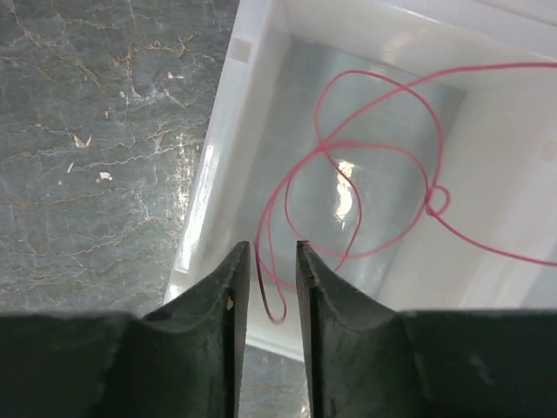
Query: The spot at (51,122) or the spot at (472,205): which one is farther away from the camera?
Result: spot at (51,122)
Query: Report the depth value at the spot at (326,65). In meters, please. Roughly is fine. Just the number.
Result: 0.18
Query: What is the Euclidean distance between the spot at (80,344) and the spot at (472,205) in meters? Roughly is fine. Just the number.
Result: 0.15
